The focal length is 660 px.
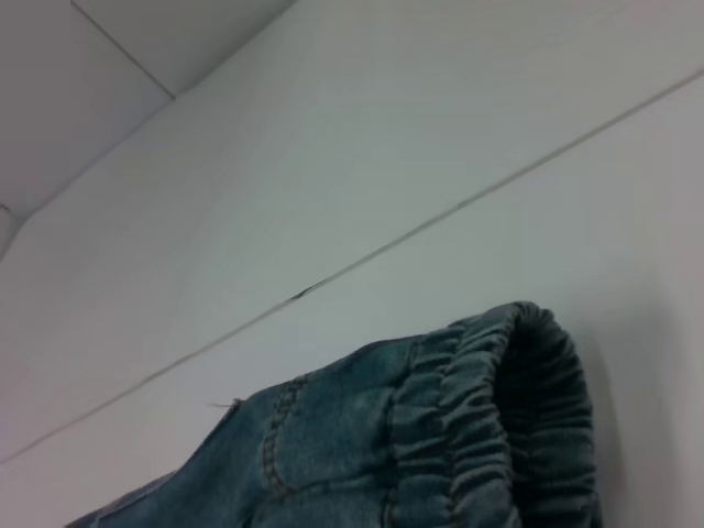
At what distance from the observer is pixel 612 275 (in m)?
0.26

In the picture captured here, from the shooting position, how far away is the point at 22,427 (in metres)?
0.57

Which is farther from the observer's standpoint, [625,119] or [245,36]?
[245,36]

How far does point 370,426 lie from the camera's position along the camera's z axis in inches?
8.60

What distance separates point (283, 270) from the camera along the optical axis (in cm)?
44.5

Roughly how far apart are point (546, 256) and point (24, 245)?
930 millimetres

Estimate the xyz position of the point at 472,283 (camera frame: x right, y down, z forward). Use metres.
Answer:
(0.054, 0.008, 0.314)

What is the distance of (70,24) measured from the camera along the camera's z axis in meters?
0.88

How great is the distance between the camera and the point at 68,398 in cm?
54.5

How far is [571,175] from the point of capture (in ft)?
1.04

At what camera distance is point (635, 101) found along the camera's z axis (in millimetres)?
319

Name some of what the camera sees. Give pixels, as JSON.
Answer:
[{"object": "gathered waist", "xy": [484, 430]}]

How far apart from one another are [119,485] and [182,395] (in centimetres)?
6.3

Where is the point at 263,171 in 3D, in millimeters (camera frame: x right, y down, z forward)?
(-82, -83, 580)

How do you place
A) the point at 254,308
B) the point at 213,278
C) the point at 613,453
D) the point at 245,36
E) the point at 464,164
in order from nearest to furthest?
the point at 613,453, the point at 464,164, the point at 254,308, the point at 213,278, the point at 245,36

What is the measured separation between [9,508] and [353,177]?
0.35m

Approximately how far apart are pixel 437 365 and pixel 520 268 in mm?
96

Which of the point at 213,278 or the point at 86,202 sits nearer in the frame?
the point at 213,278
